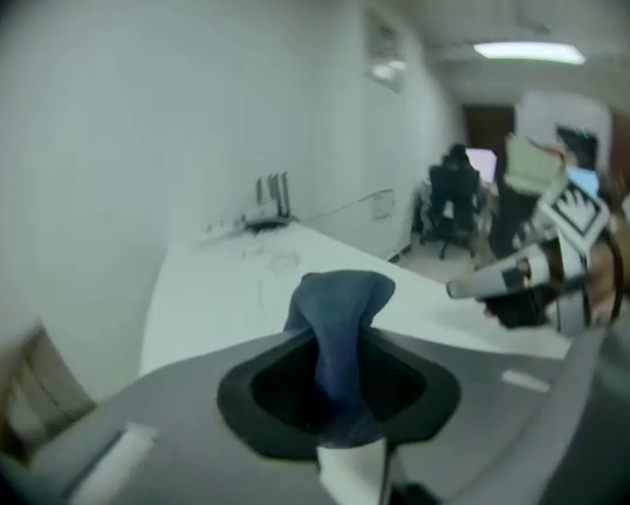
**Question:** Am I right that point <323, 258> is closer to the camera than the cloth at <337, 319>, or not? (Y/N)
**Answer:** N

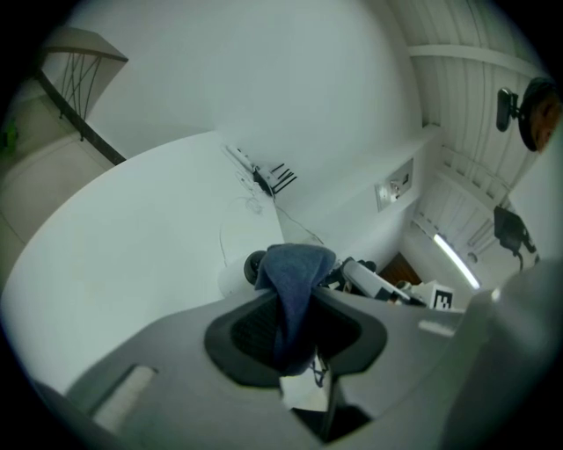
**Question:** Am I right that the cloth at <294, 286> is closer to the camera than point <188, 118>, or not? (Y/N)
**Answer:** Y

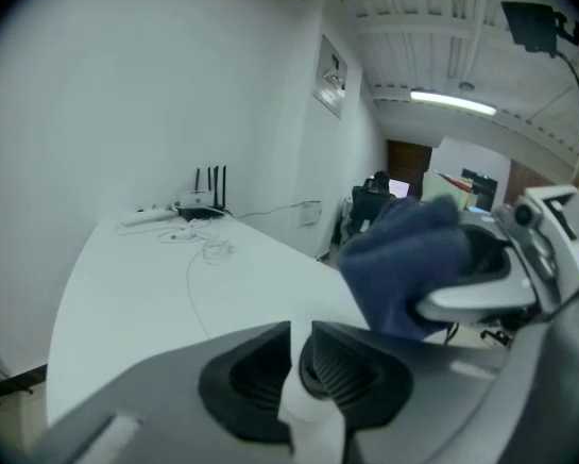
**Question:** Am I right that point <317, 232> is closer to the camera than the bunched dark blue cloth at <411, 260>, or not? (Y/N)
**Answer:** N

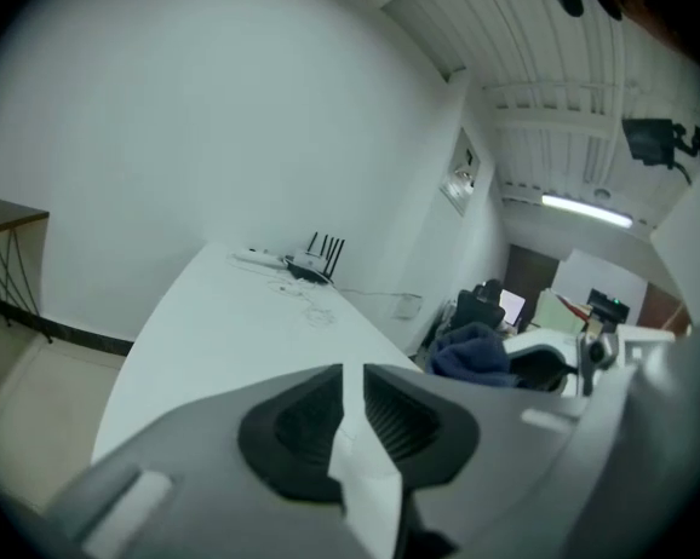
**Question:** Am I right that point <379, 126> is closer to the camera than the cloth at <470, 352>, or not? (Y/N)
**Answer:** N

